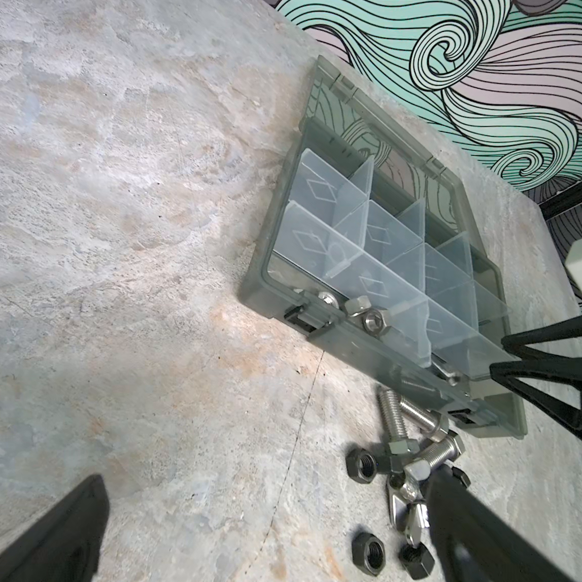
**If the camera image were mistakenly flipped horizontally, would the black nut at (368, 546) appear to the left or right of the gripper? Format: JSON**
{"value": "left"}

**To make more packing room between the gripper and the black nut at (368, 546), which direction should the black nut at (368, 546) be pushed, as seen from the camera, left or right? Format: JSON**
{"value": "right"}

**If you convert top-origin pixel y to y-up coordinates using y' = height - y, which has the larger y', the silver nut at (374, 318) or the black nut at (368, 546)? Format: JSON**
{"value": "the silver nut"}

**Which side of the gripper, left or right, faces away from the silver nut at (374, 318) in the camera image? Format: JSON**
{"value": "left"}

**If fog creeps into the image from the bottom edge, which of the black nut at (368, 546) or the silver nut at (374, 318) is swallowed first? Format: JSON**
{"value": "the black nut"}

